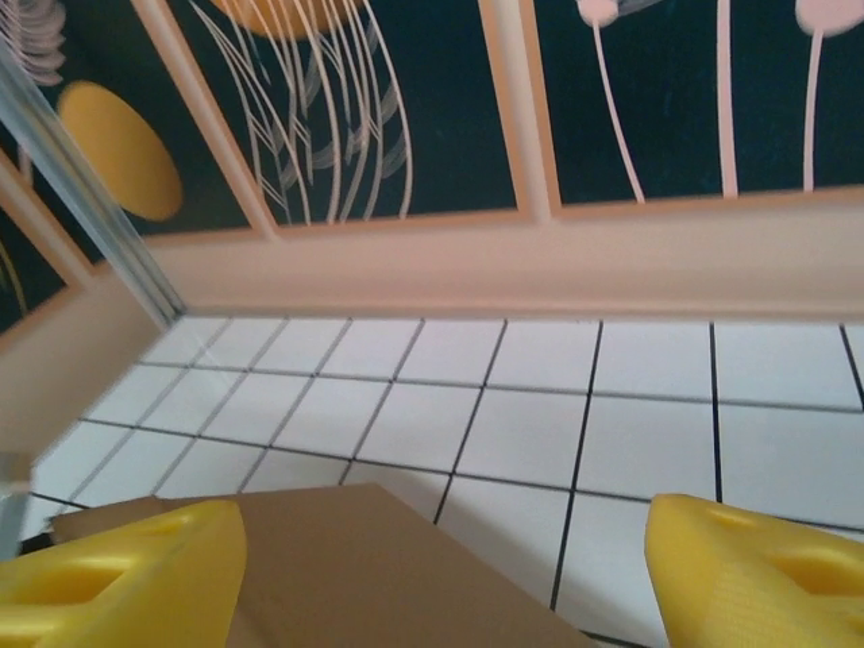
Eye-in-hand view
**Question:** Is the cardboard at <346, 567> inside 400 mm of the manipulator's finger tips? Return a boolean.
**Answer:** True

